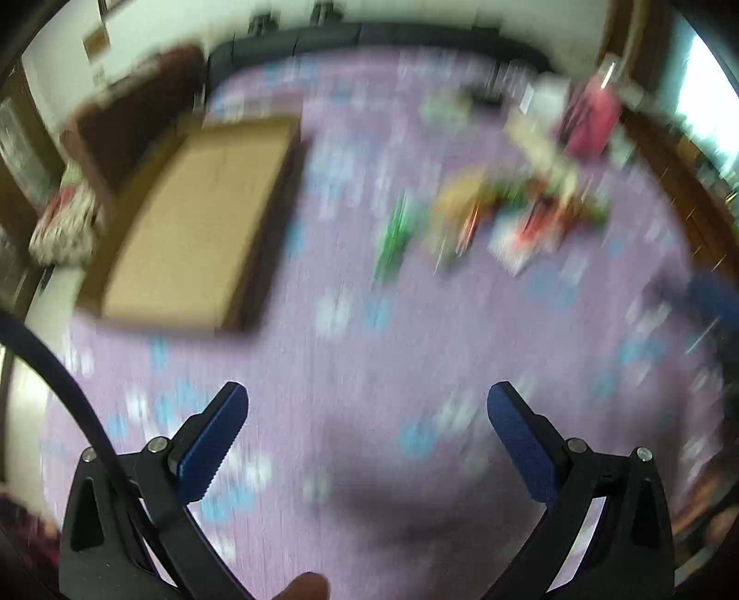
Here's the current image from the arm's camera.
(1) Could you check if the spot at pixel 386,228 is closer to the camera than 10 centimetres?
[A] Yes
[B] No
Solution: B
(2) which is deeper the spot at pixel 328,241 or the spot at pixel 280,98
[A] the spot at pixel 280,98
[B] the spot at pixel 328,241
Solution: A
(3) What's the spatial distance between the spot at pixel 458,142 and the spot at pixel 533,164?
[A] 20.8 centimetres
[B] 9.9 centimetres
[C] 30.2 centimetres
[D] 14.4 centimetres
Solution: B
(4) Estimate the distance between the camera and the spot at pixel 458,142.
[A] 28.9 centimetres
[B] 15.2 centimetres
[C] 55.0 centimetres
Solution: A
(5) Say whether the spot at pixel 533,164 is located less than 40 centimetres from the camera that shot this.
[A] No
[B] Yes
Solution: B
